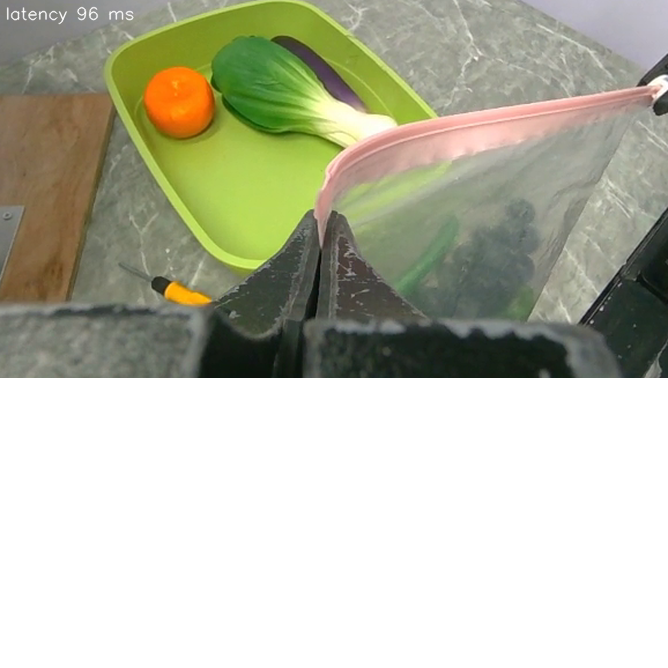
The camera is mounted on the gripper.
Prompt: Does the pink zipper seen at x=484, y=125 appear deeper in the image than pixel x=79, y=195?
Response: no

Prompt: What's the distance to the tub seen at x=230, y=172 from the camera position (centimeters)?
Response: 56.0

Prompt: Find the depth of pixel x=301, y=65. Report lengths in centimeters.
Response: 58.6

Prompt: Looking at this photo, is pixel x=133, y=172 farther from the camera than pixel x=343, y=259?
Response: yes

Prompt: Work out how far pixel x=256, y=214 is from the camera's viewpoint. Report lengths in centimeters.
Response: 53.0

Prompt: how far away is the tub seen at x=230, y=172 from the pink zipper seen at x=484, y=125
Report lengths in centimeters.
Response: 41.0

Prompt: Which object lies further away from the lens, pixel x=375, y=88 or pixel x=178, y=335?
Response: pixel x=375, y=88

